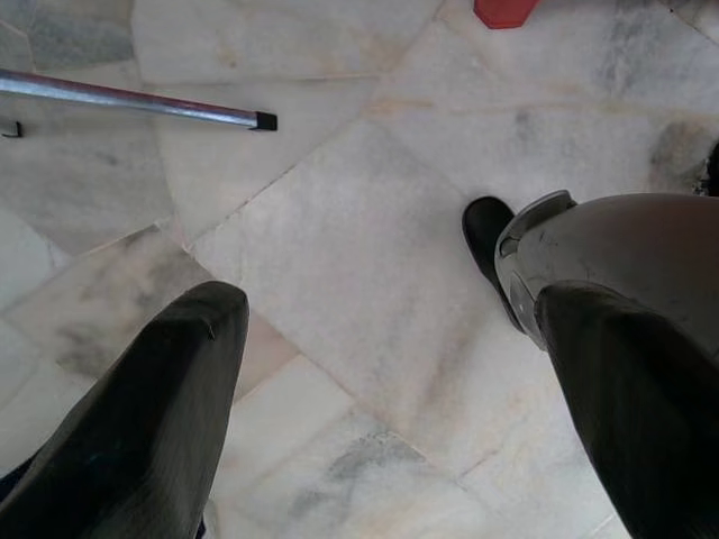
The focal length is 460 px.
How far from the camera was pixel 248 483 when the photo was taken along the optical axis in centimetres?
70.3

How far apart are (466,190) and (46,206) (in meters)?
0.622

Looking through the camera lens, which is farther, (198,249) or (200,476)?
(198,249)

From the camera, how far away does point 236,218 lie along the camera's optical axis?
641mm

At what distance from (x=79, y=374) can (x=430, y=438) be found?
1.842 feet

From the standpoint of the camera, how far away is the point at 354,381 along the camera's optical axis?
651mm

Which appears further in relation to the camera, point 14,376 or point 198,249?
point 14,376

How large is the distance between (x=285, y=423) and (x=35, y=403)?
0.433 meters

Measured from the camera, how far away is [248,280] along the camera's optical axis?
65.3 centimetres

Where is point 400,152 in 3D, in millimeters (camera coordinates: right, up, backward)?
(48, 155, -600)

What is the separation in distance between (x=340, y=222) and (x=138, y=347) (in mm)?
562

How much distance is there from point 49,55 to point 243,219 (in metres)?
0.366

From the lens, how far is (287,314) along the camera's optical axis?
0.652 metres

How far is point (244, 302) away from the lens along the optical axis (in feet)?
0.319

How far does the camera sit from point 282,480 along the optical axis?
27.29 inches

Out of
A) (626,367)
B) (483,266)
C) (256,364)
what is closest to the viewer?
(626,367)

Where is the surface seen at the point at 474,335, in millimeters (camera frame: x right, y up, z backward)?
(151, -89, -619)

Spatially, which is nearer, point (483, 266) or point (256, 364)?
point (483, 266)

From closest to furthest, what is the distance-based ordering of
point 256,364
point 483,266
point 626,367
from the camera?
point 626,367 → point 483,266 → point 256,364

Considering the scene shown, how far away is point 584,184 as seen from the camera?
0.579 m

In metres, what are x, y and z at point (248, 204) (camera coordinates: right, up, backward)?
(-0.161, 0.091, -0.636)

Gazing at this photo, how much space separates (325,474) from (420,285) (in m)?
0.322

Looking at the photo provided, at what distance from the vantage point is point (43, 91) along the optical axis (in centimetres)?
41.1
